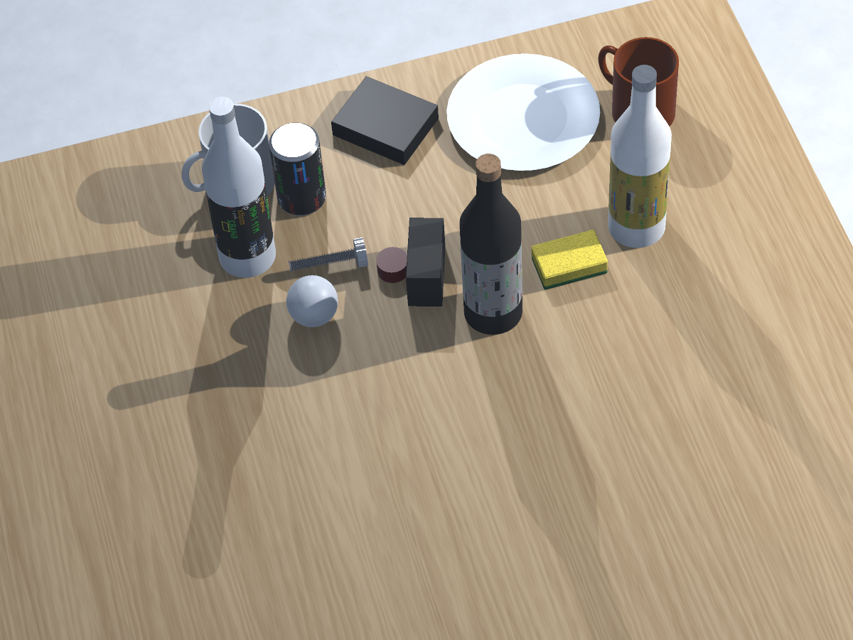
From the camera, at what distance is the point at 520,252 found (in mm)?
2873

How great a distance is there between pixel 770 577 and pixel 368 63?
165.7 cm

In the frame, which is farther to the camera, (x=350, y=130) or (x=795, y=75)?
(x=795, y=75)

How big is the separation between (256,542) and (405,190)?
0.57 meters

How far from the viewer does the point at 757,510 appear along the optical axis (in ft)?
9.19

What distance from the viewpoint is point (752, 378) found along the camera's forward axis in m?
2.91

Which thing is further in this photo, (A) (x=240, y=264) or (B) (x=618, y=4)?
(B) (x=618, y=4)

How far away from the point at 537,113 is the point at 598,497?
2.022ft

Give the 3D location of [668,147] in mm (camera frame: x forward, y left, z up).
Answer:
(2903, -304, 217)

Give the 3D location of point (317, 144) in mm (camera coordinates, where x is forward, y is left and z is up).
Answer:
(3011, 142, 229)

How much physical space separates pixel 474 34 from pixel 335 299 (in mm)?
1310

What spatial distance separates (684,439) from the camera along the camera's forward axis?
112.81 inches

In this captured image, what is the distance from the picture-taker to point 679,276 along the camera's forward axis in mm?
3010

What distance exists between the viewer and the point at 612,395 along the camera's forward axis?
2.91 meters

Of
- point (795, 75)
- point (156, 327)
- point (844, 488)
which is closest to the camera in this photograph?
point (844, 488)

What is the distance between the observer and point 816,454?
9.331 feet

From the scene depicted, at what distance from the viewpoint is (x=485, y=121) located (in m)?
3.17
